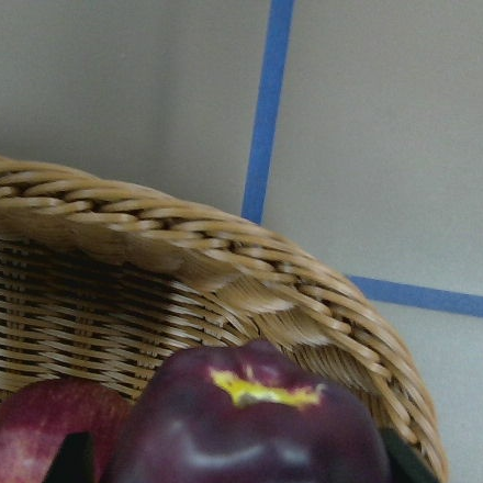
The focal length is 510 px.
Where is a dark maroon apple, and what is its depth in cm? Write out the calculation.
Location: (237, 438)
Edges: (122, 434), (379, 434)
Apparent span = 379 - 122 = 257 px
True span: about 6.7 cm
Distance = focal length * true span / apparent span = 510 * 6.7 / 257 = 13.3 cm
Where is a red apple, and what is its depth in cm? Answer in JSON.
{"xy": [10, 456], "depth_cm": 18.7}
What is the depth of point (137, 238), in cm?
18.0
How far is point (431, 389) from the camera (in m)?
0.25
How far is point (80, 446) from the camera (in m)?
0.13
